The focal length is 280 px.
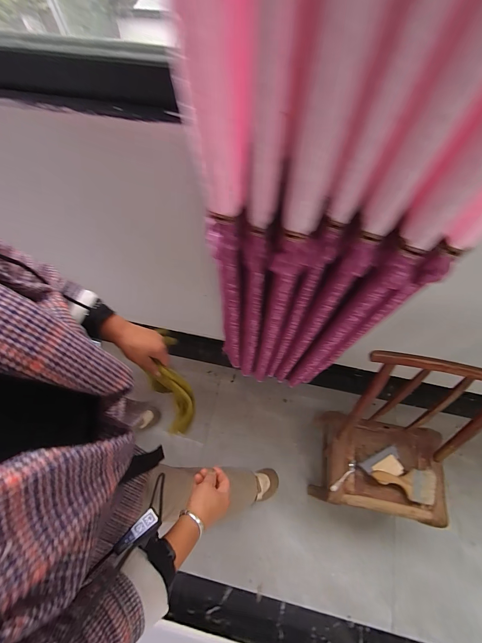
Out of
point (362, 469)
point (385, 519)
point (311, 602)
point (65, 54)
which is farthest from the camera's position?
point (385, 519)

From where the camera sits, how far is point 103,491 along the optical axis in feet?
0.792

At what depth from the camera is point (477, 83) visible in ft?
0.630

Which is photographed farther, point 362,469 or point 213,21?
point 362,469

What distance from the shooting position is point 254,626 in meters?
1.015

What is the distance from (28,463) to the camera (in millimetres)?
184

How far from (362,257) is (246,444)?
1.074 metres

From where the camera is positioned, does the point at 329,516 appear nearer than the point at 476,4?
No

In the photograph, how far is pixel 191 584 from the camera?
110.1 cm

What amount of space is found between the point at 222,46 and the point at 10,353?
255 millimetres

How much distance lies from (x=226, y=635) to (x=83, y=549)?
1.169 m

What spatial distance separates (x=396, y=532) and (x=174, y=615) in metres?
0.887

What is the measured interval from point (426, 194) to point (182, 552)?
21.65 inches

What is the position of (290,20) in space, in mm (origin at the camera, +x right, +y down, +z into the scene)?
(29, -179, 168)

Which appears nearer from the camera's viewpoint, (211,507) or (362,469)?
(211,507)

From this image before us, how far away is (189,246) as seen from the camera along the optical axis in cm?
81.2

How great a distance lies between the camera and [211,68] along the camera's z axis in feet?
0.659

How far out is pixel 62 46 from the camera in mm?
381

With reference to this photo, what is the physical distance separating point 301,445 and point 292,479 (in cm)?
14.2

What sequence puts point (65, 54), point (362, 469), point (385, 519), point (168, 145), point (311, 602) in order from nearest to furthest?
1. point (65, 54)
2. point (168, 145)
3. point (362, 469)
4. point (311, 602)
5. point (385, 519)

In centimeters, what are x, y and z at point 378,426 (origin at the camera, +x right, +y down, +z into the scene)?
(47.0, 35.7, 97.2)

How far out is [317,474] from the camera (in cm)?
118.5

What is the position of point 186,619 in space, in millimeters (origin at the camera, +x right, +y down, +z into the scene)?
(-196, 1066, 1007)
